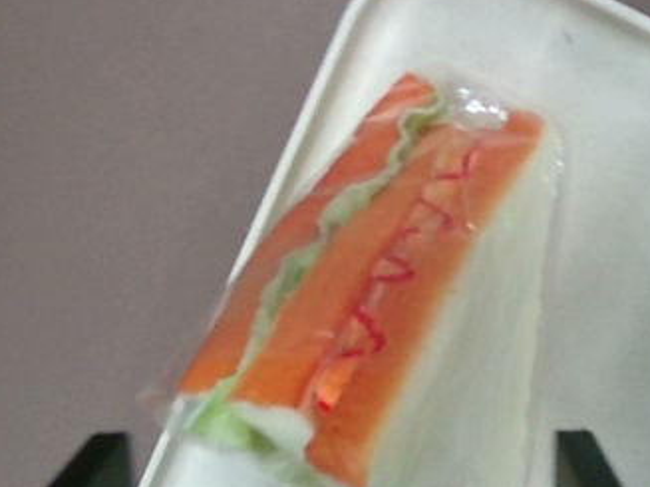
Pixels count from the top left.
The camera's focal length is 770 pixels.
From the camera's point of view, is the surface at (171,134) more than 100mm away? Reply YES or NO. YES.
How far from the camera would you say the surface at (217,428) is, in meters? Around 0.141m.
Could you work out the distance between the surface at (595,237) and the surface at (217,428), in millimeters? Around 125mm.
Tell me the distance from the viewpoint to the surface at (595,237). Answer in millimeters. Around 214mm.
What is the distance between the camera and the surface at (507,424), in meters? Around 0.227m.
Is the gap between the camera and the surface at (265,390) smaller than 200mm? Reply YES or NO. YES.
